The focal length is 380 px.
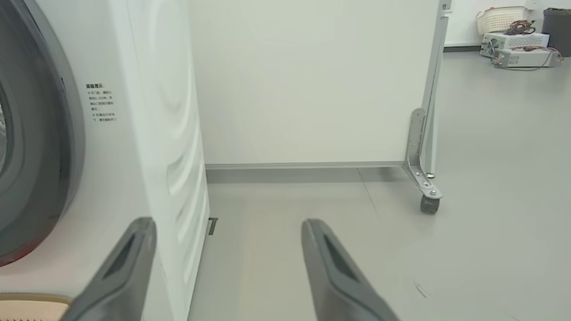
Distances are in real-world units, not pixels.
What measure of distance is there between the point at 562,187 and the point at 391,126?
48.5 centimetres

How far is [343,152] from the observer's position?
1.15 m

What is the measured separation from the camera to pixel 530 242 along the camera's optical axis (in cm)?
91.2

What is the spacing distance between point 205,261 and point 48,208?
47.7 cm

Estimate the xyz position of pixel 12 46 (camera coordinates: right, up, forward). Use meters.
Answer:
(-0.284, 0.124, 0.370)

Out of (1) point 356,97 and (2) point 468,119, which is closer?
(1) point 356,97

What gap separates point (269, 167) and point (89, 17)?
799 mm

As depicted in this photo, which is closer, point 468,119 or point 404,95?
point 404,95

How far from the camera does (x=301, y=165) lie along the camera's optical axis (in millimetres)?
1162

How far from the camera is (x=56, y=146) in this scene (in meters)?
0.40

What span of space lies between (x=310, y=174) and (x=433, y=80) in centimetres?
43.2

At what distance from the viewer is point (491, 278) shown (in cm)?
79.4

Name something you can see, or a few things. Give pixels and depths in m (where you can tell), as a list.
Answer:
- small basket (501, 20)
- washing machine (154, 110): 0.519 m
- dark bin (564, 30)

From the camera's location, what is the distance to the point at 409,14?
3.360ft

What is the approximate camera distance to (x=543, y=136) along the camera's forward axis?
1.49 m

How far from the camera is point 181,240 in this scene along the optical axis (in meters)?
0.63

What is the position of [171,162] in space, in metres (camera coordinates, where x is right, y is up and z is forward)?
(-0.185, 0.000, 0.597)

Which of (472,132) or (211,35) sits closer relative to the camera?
(211,35)
